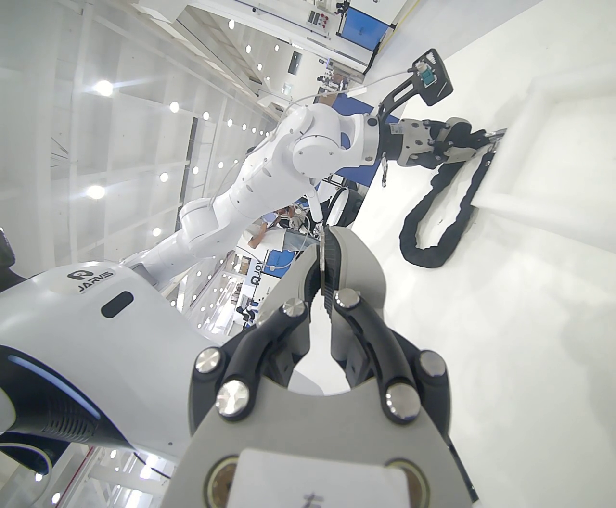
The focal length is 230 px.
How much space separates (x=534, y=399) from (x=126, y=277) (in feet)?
2.01

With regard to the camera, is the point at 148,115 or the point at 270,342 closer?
the point at 270,342

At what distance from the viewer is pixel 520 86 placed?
31.8 cm

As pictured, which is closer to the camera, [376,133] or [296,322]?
[296,322]

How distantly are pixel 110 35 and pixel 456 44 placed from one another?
12.949 feet

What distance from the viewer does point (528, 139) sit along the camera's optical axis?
26.5 cm

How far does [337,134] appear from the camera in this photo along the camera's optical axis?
1.124 ft

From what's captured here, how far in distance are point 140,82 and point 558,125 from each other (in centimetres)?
472.0

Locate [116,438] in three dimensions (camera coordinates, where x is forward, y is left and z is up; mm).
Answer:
(312, 297, -303)

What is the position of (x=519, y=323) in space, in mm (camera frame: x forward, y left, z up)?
(221, -211, -83)

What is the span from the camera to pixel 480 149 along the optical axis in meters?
0.36

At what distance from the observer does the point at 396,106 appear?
0.32 metres

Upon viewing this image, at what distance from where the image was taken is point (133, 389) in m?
0.33

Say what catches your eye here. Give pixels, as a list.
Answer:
- key [323,260]

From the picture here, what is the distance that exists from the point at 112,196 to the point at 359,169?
4067 mm

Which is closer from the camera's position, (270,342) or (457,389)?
(270,342)

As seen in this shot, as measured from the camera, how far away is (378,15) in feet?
13.05

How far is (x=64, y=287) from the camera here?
33.1 centimetres
